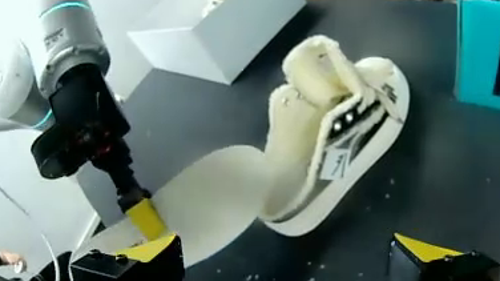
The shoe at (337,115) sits 25.8 cm from the camera.
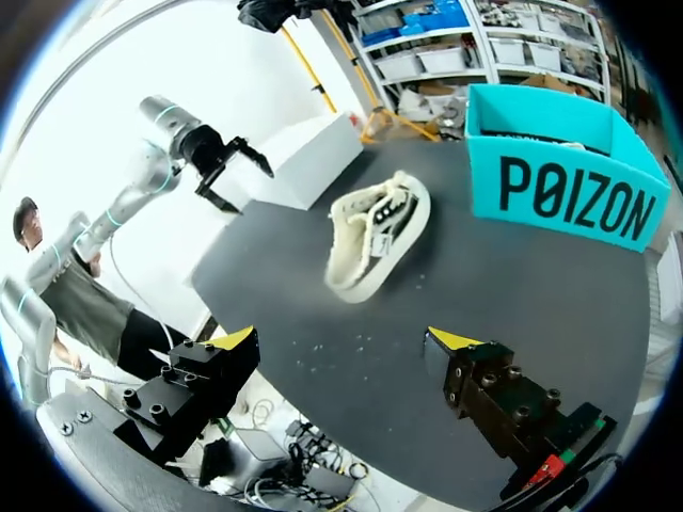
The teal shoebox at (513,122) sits 34.2 cm from the camera.
